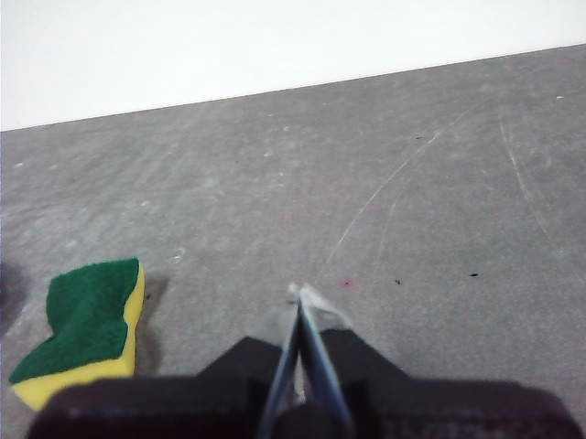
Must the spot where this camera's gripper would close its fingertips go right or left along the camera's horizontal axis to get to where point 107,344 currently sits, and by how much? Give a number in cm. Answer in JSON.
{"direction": "left", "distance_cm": 12.0}

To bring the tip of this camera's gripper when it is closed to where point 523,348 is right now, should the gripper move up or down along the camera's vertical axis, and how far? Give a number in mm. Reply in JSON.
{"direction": "down", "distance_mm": 47}

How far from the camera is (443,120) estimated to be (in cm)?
52.6

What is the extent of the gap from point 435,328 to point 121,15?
2.407 feet

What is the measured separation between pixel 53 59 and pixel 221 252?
0.64 meters

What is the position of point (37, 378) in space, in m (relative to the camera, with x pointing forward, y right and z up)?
(0.243, -0.155, -0.094)

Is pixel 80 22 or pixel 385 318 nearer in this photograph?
pixel 385 318

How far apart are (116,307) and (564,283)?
306 mm

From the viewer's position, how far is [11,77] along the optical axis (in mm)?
788

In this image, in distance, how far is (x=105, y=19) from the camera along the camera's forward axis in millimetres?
721

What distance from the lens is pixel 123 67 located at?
2.511ft

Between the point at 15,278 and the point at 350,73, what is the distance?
23.47 inches

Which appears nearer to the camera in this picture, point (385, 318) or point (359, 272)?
point (385, 318)

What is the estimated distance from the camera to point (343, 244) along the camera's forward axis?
13.79 inches

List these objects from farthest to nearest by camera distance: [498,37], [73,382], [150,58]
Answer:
[150,58] → [498,37] → [73,382]

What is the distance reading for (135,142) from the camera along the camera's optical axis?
0.66 m

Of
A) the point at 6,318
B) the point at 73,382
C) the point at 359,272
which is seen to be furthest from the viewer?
the point at 6,318

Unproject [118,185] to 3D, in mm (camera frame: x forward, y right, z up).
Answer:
(526, -230, 42)

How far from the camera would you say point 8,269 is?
405mm

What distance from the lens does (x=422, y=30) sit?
0.70 meters

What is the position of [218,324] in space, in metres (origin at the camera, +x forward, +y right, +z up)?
(0.298, -0.059, -0.077)

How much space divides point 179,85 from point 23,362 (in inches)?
24.79

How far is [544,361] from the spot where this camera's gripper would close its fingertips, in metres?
0.18

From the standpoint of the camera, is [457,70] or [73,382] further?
[457,70]

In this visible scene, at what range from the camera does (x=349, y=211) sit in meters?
0.39

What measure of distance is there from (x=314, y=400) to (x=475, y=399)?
0.06 meters

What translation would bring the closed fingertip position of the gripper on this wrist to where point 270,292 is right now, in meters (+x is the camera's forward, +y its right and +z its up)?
(0.194, -0.024, -0.027)
